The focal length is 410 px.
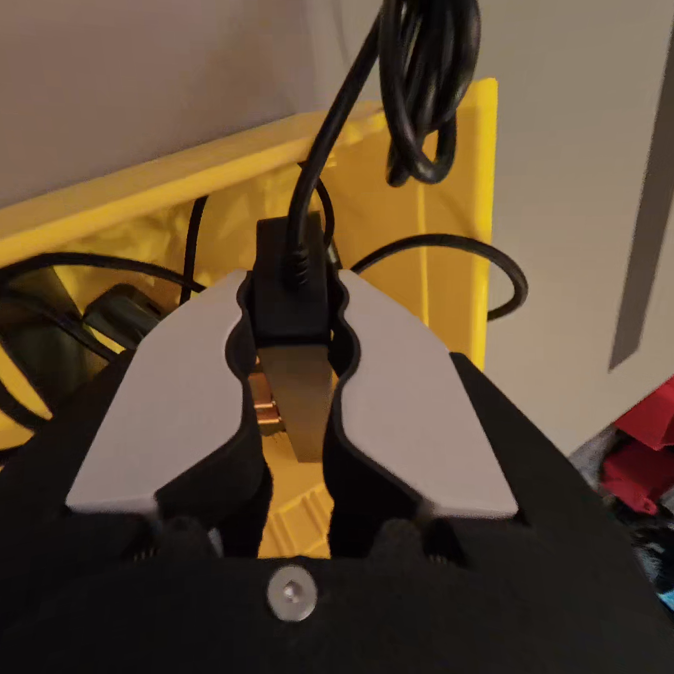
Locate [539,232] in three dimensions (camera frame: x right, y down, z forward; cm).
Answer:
(14.7, -7.9, 32.2)

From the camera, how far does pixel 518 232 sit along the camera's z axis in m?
0.310

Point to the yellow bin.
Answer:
(116, 183)

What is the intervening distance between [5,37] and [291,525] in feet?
0.754

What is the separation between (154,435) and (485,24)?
25.4 cm

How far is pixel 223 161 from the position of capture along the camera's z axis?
0.094 m

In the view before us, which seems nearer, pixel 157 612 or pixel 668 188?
pixel 157 612

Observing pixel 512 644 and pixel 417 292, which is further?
pixel 417 292

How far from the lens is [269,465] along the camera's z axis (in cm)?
23.4

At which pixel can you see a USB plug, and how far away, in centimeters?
(285, 311), 11.1 centimeters

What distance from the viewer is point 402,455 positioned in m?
0.074

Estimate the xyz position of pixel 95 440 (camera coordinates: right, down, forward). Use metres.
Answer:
(-0.042, 0.018, 0.068)

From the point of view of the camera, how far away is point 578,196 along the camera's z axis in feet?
1.065

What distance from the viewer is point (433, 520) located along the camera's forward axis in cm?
6.6

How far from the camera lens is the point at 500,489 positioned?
0.232 feet

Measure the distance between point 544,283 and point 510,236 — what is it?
7.2 centimetres

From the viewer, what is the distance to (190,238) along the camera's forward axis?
0.563ft

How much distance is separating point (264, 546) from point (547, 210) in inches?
11.44

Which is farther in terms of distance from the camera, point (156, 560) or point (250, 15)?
point (250, 15)
